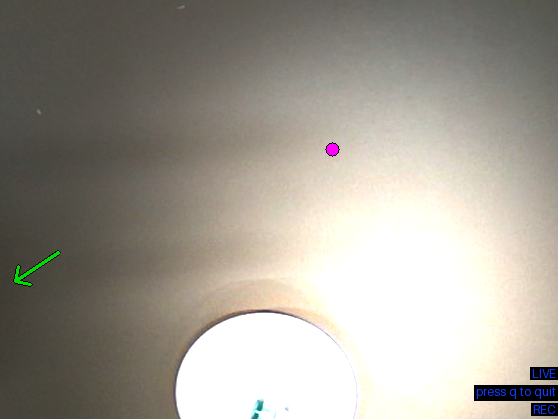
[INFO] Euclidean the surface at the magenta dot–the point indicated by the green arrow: 348 mm.
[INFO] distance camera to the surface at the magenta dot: 544 mm.
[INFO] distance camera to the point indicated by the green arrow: 584 mm.
